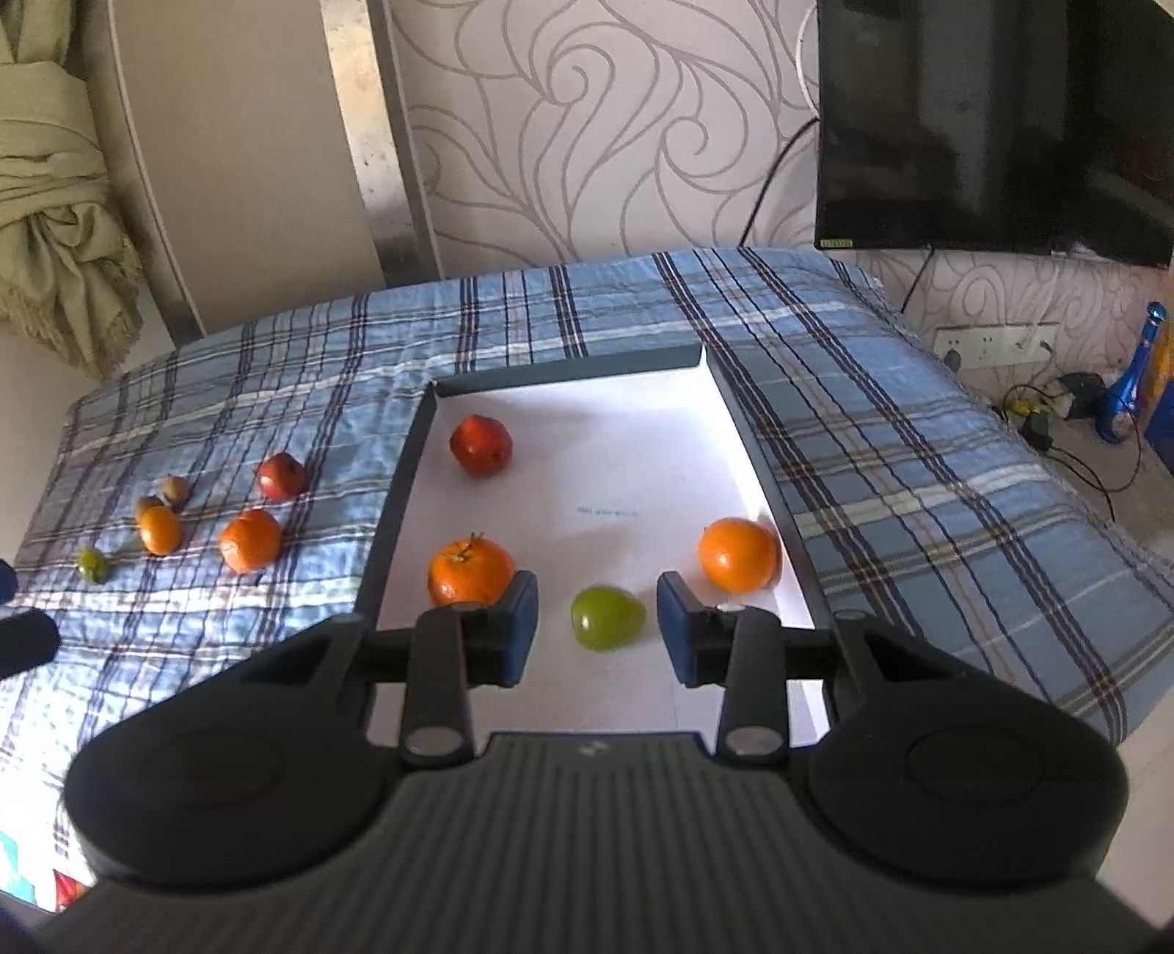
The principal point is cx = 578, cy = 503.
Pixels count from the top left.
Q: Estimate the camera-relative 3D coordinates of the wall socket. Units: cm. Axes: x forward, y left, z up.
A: [77.0, -70.5, 18.7]
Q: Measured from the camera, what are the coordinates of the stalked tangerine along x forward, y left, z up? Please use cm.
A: [21.4, 5.1, -4.9]
